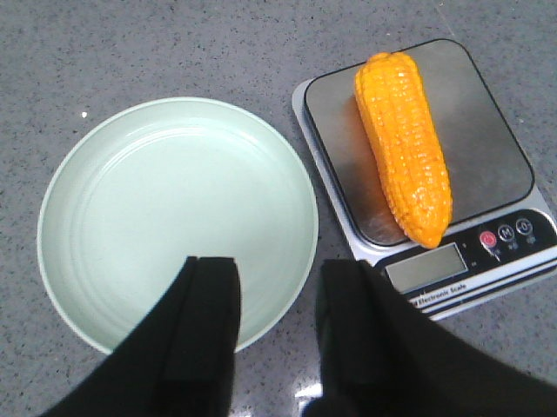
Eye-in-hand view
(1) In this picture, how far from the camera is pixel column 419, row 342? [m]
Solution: Roughly 0.077 m
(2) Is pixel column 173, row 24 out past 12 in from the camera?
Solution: Yep
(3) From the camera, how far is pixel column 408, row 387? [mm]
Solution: Roughly 73 mm
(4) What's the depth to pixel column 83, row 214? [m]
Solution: Roughly 0.323 m
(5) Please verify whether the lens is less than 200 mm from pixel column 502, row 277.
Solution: Nope
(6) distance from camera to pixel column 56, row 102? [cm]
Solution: Roughly 36.2 cm
